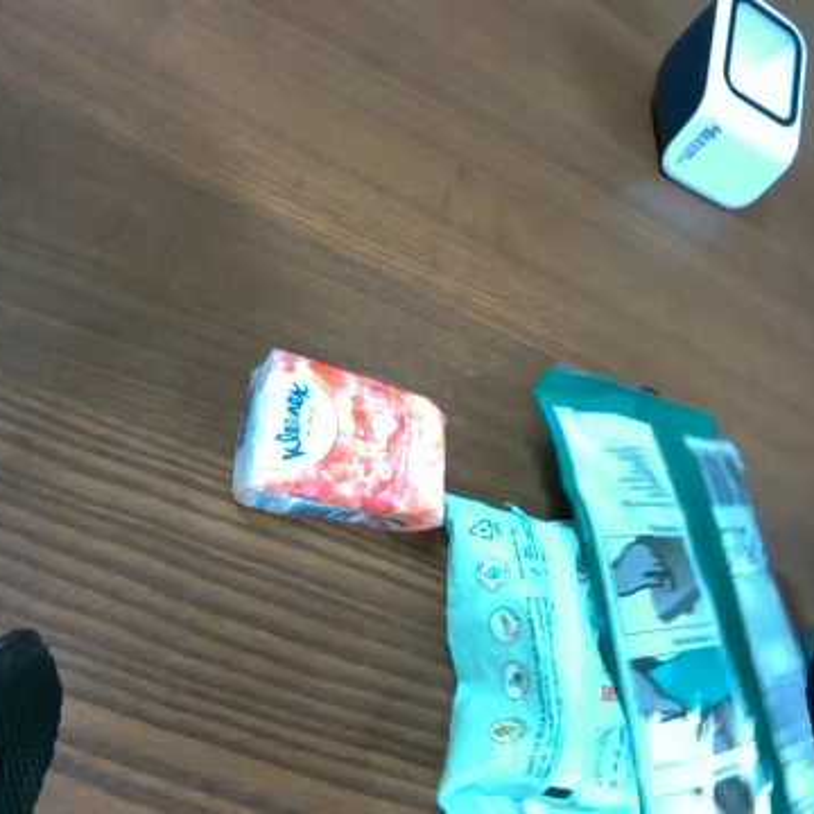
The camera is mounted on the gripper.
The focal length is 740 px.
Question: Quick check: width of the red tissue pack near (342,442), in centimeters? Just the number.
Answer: 5.2

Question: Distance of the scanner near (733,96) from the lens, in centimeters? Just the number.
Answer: 47.9

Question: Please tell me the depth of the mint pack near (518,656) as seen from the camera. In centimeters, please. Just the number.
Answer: 25.2

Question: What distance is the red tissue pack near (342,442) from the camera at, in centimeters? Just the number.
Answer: 25.5

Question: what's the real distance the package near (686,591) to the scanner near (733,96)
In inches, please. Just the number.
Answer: 13.8

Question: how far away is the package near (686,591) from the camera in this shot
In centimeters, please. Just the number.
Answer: 28.5

